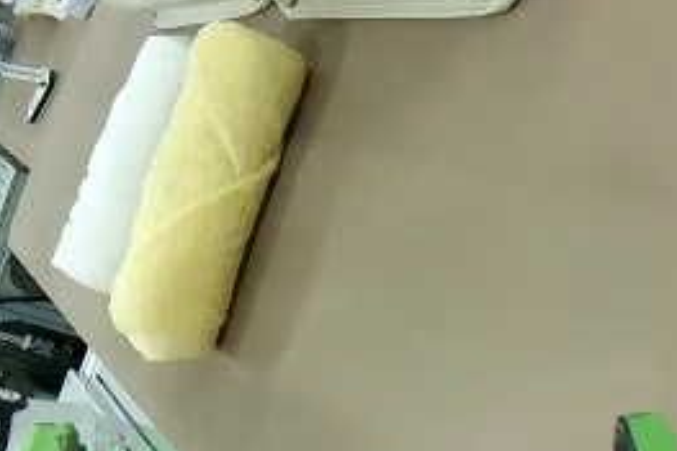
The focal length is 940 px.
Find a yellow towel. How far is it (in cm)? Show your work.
Location: (222, 140)
Endpoints: (149, 359), (257, 33)
Apparent size = √((257 − 149)² + (359 − 33)²) = 343 px
Physical size ≈ 22.1 cm
Depth = focal length × physical size / apparent size = 940 × 22.1 / 343 = 60.6 cm
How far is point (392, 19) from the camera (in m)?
0.57
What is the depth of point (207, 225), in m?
0.59
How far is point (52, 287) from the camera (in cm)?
95.5
